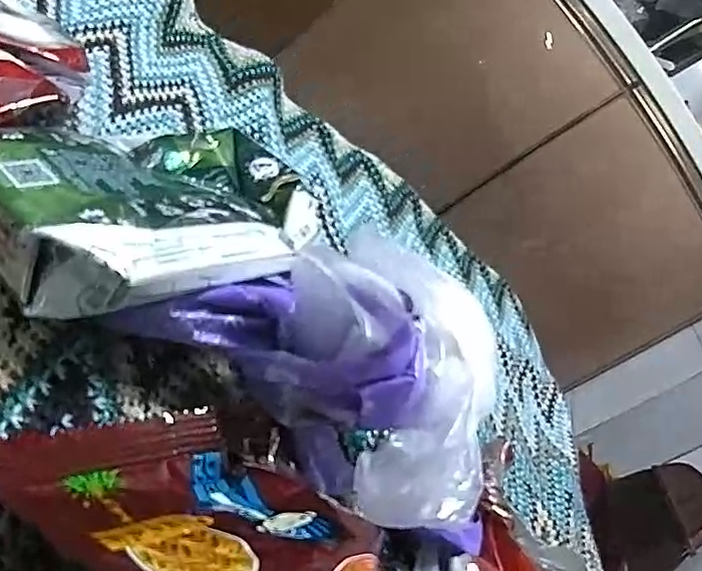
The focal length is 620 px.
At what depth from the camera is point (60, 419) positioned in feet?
0.439

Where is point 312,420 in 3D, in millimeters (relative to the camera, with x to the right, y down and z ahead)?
(-10, 34, 153)

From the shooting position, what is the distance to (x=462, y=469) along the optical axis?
0.498ft

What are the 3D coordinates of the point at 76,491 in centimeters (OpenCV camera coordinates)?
(-5.2, 3.7, 10.3)

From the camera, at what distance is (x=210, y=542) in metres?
0.108

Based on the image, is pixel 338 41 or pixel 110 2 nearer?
pixel 110 2

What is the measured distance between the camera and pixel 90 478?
106 mm

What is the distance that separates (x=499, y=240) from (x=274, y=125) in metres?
0.916

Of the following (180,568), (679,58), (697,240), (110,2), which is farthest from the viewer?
(679,58)

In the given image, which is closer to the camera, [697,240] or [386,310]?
[386,310]

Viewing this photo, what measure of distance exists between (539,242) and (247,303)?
1082 millimetres

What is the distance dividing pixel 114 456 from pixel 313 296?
2.39 inches

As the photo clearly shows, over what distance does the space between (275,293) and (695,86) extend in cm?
168.1

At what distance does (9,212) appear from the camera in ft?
0.402

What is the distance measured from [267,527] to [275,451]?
0.115 feet

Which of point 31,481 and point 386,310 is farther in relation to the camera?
point 386,310

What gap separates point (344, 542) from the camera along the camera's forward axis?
0.126 meters

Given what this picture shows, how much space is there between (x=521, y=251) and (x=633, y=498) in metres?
0.523

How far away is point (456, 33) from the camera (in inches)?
41.86

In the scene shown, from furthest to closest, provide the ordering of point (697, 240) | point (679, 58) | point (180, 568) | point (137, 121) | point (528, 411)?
point (679, 58), point (697, 240), point (528, 411), point (137, 121), point (180, 568)

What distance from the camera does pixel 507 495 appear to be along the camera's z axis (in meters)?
0.296

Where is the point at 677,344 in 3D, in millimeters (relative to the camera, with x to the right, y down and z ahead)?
(643, 82, 1094)

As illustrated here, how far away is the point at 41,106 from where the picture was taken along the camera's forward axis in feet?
0.512
